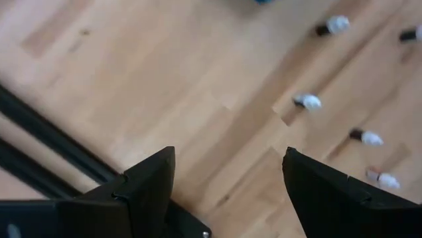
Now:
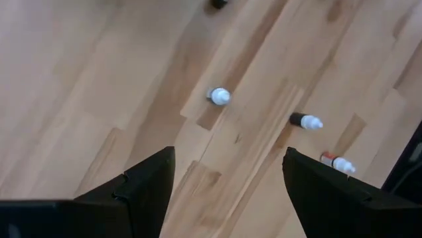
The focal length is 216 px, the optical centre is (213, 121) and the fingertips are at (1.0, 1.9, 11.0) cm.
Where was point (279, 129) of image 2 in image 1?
[340, 139]
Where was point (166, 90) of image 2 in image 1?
[268, 87]
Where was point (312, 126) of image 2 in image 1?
[372, 142]
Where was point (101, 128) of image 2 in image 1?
[214, 105]
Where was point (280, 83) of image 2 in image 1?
[351, 101]
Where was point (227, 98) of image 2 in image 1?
[317, 103]
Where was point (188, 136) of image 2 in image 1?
[272, 127]
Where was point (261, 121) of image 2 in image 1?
[328, 129]
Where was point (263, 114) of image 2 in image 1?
[331, 123]
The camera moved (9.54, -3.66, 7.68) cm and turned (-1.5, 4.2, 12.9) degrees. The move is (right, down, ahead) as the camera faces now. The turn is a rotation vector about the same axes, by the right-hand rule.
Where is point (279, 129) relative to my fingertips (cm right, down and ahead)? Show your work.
Match in image 1: (340, 139)
Lens distortion: small
Without the rotation = (340, 139) rotated by (1.5, -4.2, -12.9) degrees = (320, 107)
Parallax in x = 320 - 279 = 41 px
Pixels from centre = 320 - 213 = 107 px
Depth = (focal length * move right - pixels from centre * move ahead) / parallax = (216 * 9.54 - 107 * 7.68) / 41 = (2060.64 - 821.76) / 41 = 1238.88 / 41 = 30.2 cm
Right of the camera = (x - centre x) * depth / focal length = (279 - 213) * 30.2 / 216 = 9.2 cm
Down from the camera = (y - centre y) * depth / focal length = (129 - 121) * 30.2 / 216 = 1.1 cm
From the fingertips = (right, down, depth) - fingertips = (9.2, 1.1, 30.2) - (1.0, 1.9, 11.0) = (8.2, -0.8, 19.2) cm
Would the fingertips close on that exact spot? no
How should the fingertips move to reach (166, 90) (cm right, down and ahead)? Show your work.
Match in image 1: (268, 87)
Lens distortion: small
Without the rotation = (268, 87) rotated by (1.5, -4.2, -12.9) degrees = (242, 72)
Parallax in x = 242 - 166 = 76 px
Pixels from centre = 242 - 213 = 29 px
Depth = (focal length * move right - pixels from centre * move ahead) / parallax = (216 * 9.54 - 29 * 7.68) / 76 = (2060.64 - 222.72) / 76 = 1837.92 / 76 = 24.2 cm
Right of the camera = (x - centre x) * depth / focal length = (166 - 213) * 24.2 / 216 = -5.3 cm
Down from the camera = (y - centre y) * depth / focal length = (90 - 121) * 24.2 / 216 = -3.5 cm
From the fingertips = (right, down, depth) - fingertips = (-5.3, -3.5, 24.2) - (1.0, 1.9, 11.0) = (-6.3, -5.4, 13.2) cm
Would the fingertips close on that exact spot? no
